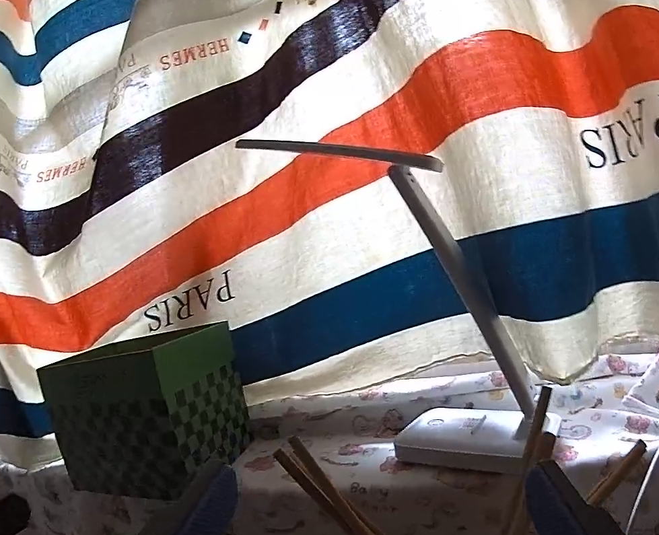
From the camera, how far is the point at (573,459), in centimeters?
About 24.4 centimeters
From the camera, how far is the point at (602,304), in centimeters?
About 27.4 centimeters
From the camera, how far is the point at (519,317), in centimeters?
About 26.4 centimeters
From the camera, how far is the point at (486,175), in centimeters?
About 26.2 centimeters
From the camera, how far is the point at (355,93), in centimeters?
About 36.6 centimeters
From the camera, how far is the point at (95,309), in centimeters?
About 40.5 centimeters
